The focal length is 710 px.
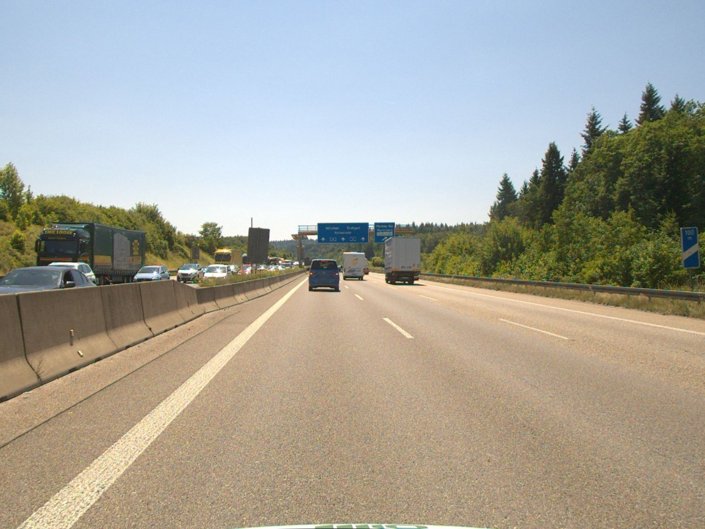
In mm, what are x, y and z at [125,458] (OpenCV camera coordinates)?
(-1815, 1478, 5642)

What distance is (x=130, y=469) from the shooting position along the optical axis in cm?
534

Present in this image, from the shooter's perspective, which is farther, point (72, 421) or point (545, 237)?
point (545, 237)

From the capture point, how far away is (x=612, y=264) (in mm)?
42771

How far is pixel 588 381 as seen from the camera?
393 inches

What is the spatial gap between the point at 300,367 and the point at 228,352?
2.13 m

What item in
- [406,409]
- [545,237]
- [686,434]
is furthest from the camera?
[545,237]

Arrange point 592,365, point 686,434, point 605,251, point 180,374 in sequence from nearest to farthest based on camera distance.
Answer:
1. point 686,434
2. point 180,374
3. point 592,365
4. point 605,251

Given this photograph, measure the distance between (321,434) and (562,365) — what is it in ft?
20.1

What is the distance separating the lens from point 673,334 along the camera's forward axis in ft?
56.4

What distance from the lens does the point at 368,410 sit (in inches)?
306

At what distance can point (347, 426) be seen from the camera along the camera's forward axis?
6947 millimetres

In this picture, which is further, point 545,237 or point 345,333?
point 545,237

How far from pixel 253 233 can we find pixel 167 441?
36702 mm

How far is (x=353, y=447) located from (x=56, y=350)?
224 inches

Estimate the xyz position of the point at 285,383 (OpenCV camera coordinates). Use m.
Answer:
(-0.89, 1.50, 9.37)

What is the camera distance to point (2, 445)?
600 centimetres

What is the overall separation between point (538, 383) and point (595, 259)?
38.5 metres

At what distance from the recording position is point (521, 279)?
5369 cm

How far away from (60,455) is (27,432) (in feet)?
2.93

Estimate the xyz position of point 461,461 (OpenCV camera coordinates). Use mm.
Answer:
(878, 1506, 5742)

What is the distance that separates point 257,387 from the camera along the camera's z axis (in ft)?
29.4
